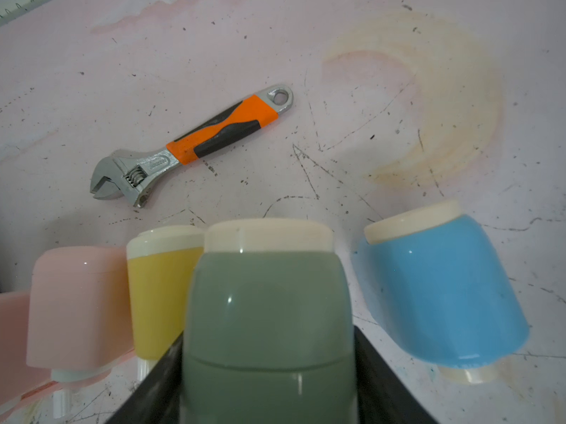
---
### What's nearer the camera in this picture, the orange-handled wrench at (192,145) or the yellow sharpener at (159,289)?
the yellow sharpener

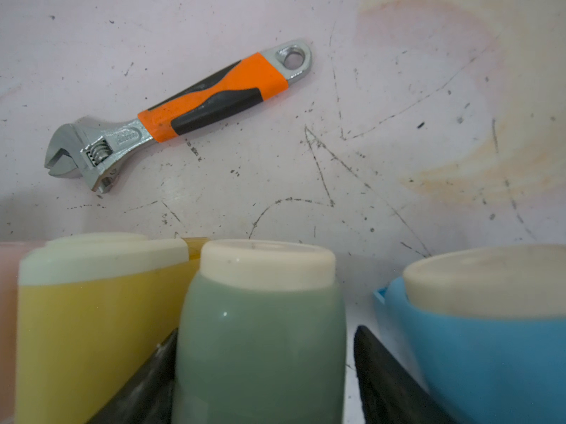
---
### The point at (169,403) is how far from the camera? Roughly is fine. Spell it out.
eighty millimetres

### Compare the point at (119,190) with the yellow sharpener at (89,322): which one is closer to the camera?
the yellow sharpener at (89,322)

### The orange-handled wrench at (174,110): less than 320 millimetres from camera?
yes

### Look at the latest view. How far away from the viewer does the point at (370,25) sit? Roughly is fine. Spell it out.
one hundred fifty-two millimetres

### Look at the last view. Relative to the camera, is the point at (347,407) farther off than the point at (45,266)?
yes

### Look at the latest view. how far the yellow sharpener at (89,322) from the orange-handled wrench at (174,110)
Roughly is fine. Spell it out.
one hundred twenty-three millimetres

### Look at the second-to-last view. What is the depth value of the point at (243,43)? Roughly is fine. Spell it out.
two hundred twenty-seven millimetres

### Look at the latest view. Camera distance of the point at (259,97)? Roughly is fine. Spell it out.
one hundred forty-nine millimetres

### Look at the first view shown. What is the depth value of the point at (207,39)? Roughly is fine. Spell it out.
two hundred thirty-two millimetres

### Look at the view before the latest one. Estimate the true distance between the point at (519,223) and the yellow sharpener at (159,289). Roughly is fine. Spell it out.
two hundred fifty-two millimetres

